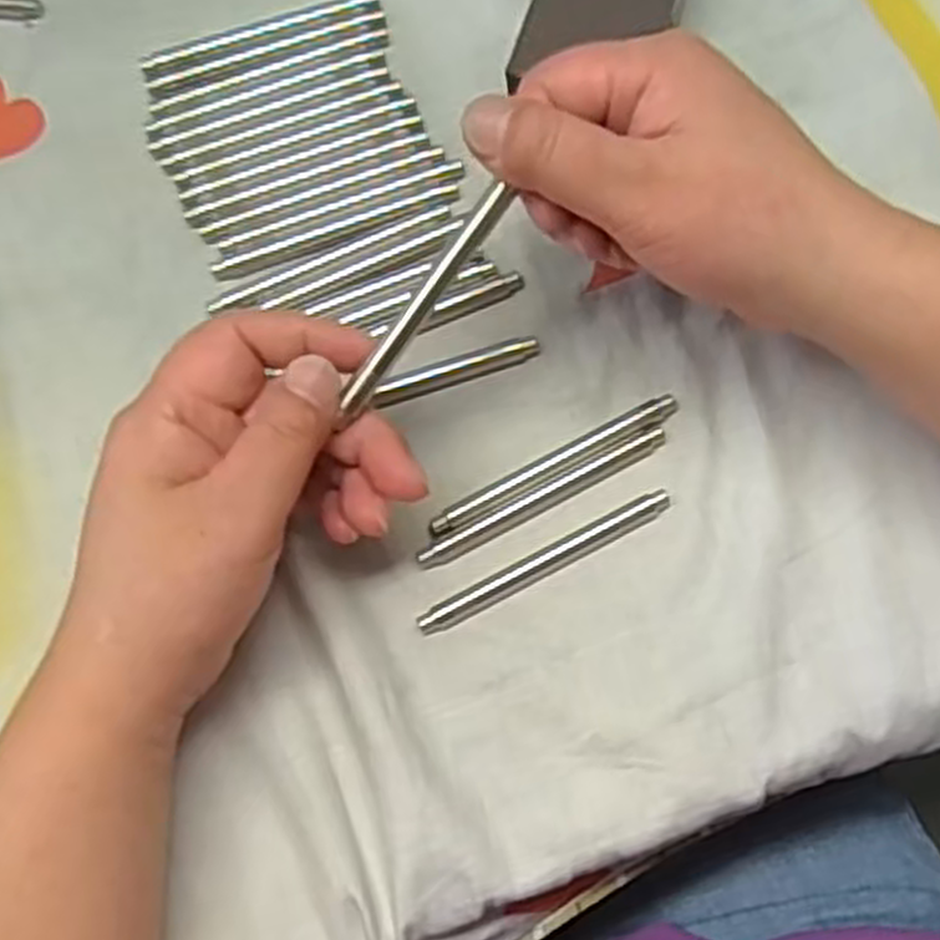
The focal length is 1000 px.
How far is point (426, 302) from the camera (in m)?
0.28
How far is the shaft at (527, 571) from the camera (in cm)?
33.9
